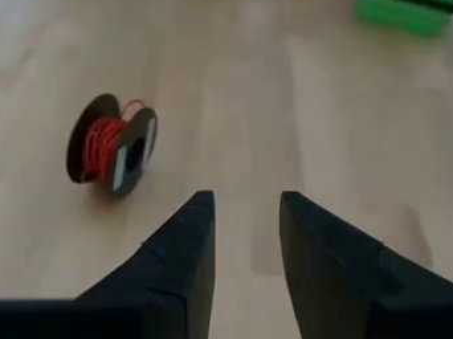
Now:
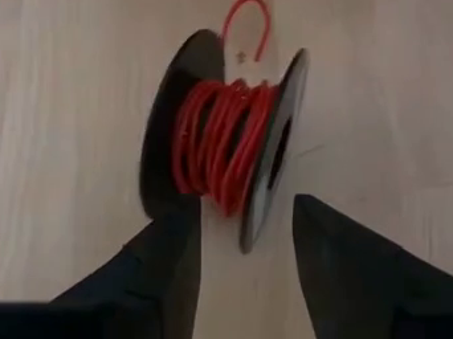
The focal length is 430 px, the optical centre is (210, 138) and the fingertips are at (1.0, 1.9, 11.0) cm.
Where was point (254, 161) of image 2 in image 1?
[117, 152]
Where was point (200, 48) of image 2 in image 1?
[104, 103]
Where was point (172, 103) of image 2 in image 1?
[87, 124]
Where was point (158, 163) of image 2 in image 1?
[75, 151]
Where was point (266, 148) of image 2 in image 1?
[123, 148]
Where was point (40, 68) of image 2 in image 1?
[15, 117]
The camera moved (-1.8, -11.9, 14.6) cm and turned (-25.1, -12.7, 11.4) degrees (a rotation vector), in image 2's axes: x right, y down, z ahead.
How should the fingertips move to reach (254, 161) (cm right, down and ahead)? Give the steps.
Match in image 1: (117, 152)
Lens distortion: small
Without the rotation = (117, 152) rotated by (25.1, 12.7, -11.4) degrees = (196, -34)
Shift in y = -34 − 161 = -195 px
Pixels from centre = -34 − 138 = -172 px
Depth = (focal length × move down − pixels from centre × move ahead) ÷ shift = (430 × (-11.9) − (-172) × 14.6) ÷ (-195) = (-5117 − (-2511.2)) ÷ (-195) = -2605.8 ÷ (-195) = 13.4 cm
Right of the camera = (x − centre x) × depth ÷ focal length = (254 − 210) × 13.4 ÷ 430 = 1.4 cm
Down from the camera = (y − centre y) × depth ÷ focal length = (161 − 138) × 13.4 ÷ 430 = 0.7 cm
From the fingertips = (right, down, depth) − fingertips = (1.4, 0.7, 13.4) − (1.0, 1.9, 11.0) = (0.4, -1.2, 2.4) cm
Is that point where the fingertips would close? no
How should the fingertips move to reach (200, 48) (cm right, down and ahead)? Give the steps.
Match in image 1: (104, 103)
Lens distortion: small
Without the rotation = (104, 103) rotated by (25.1, 12.7, -11.4) degrees = (169, -87)
Shift in y = -87 − 48 = -135 px
Pixels from centre = -87 − 138 = -225 px
Depth = (focal length × move down − pixels from centre × move ahead) ÷ shift = (430 × (-11.9) − (-225) × 14.6) ÷ (-135) = (-5117 − (-3285)) ÷ (-135) = -1832 ÷ (-135) = 13.6 cm
Right of the camera = (x − centre x) × depth ÷ focal length = (200 − 210) × 13.6 ÷ 430 = -0.3 cm
Down from the camera = (y − centre y) × depth ÷ focal length = (48 − 138) × 13.6 ÷ 430 = -2.8 cm
From the fingertips = (right, down, depth) − fingertips = (-0.3, -2.8, 13.6) − (1.0, 1.9, 11.0) = (-1.3, -4.7, 2.6) cm
Is that point where the fingertips would close? no
